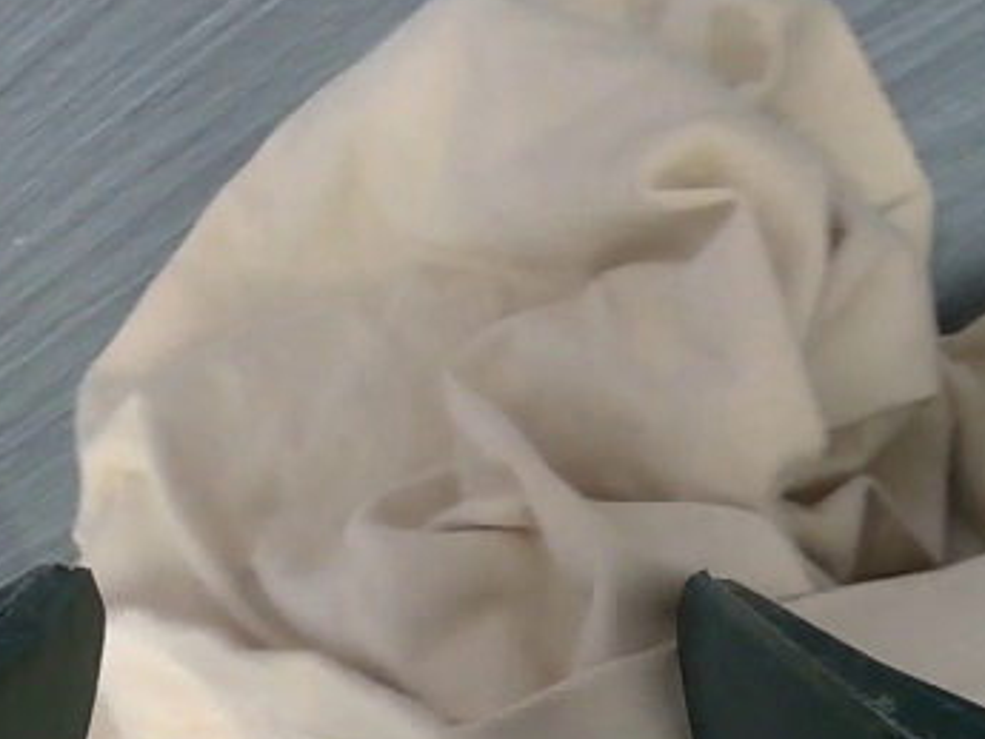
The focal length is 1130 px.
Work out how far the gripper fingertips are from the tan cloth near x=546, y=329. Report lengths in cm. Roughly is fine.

7 cm

